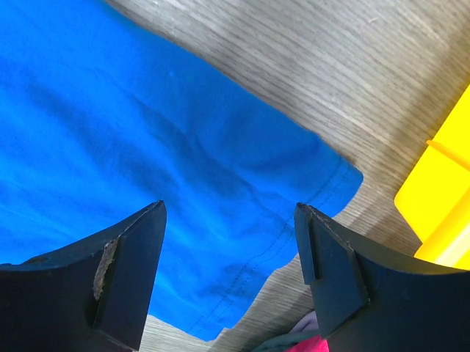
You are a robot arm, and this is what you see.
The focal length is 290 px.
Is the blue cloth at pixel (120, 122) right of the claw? no
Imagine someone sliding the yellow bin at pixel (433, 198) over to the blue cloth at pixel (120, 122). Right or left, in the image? left
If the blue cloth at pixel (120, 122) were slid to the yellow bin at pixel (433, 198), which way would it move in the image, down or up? down
